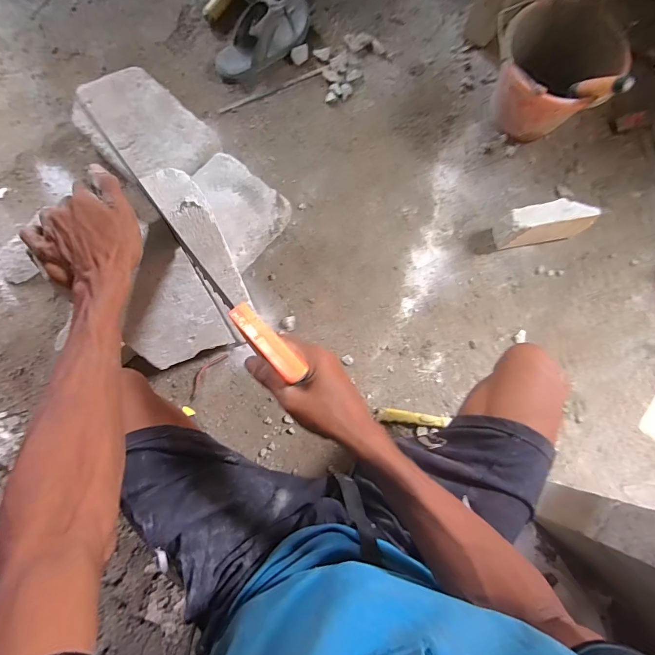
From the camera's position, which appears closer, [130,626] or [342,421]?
[342,421]

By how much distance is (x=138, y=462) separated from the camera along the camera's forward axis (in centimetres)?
46.4

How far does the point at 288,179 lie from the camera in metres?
0.906

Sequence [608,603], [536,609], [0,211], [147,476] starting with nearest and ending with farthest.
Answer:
[536,609], [147,476], [608,603], [0,211]

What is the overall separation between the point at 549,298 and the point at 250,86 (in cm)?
87.6

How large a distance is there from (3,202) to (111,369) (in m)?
0.854

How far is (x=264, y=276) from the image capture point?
83.3 cm

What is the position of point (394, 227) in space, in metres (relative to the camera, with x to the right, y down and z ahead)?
(0.152, -0.228, 0.885)

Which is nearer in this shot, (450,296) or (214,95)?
(450,296)

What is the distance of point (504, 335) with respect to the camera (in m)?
0.837

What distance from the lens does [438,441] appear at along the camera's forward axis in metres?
0.546

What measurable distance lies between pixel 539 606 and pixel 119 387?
41.5cm

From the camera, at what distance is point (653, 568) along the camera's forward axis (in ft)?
1.505

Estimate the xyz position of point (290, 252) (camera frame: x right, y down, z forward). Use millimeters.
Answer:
(-85, -169, 856)

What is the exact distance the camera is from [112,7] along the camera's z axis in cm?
101.8

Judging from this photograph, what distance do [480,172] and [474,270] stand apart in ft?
0.821

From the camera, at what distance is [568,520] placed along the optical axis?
60.4cm

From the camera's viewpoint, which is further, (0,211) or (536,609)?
(0,211)

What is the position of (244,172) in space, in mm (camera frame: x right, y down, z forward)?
(-177, -327, 808)

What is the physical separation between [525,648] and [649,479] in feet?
2.555

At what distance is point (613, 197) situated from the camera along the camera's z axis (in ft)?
3.073

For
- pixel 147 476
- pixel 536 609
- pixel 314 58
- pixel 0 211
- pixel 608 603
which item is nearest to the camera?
pixel 536 609
